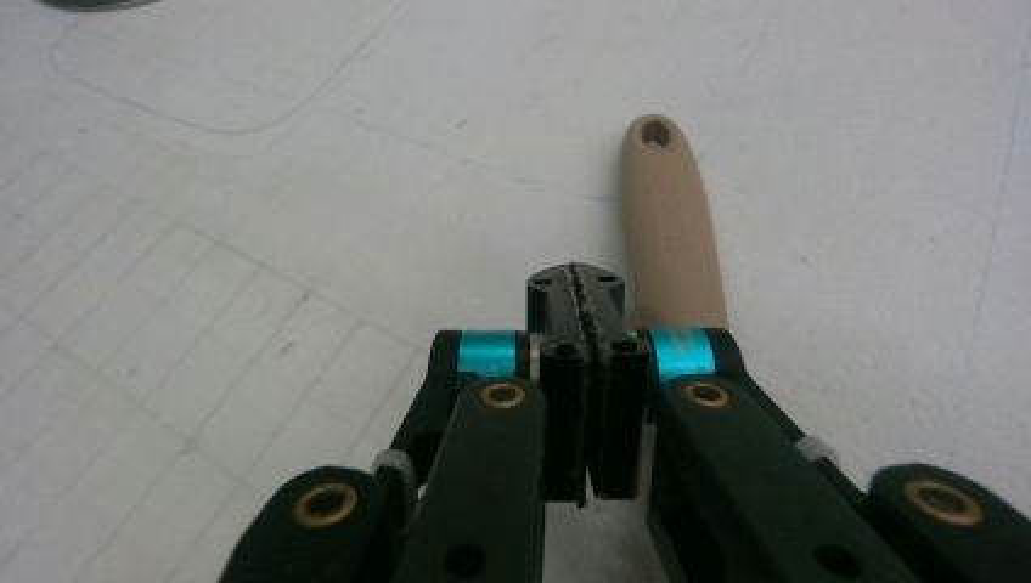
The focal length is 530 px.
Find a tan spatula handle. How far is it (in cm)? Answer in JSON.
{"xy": [667, 224], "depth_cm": 13.4}
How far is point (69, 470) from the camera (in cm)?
13.2
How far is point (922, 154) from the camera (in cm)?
14.5
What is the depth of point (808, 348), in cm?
12.3
